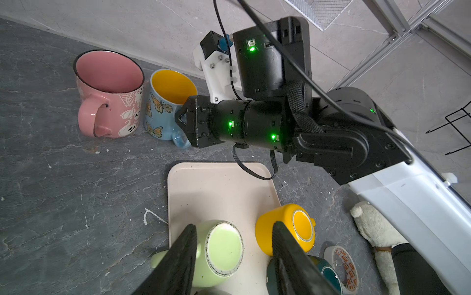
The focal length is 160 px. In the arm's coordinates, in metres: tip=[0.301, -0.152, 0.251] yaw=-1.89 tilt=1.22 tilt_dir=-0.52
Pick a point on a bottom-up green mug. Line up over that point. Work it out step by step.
Bottom-up green mug: at (219, 252)
Where the gripper would land: (159, 270)
Gap right in the image ≈ 0.051 m
Gap up in the image ≈ 0.012 m
Image right, in the arm's axes = (cos(yaw), sin(yaw)) = (cos(-1.89), sin(-1.89)) = (-0.314, -0.949)
Image up, in the arm's axes = (-sin(yaw), cos(yaw)) = (0.949, -0.314)
Move = gap right × image right + gap up × image up = 0.051 × (-0.314, -0.949) + 0.012 × (0.949, -0.314) = (-0.005, -0.052) m
Target = tip + move = (0.301, -0.152) + (-0.005, -0.052) = (0.296, -0.204) m
Length of the move = √((-0.005)² + (-0.052)²) = 0.052 m
Already lined up (within 0.02 m)? 0.052 ≥ 0.02, so no
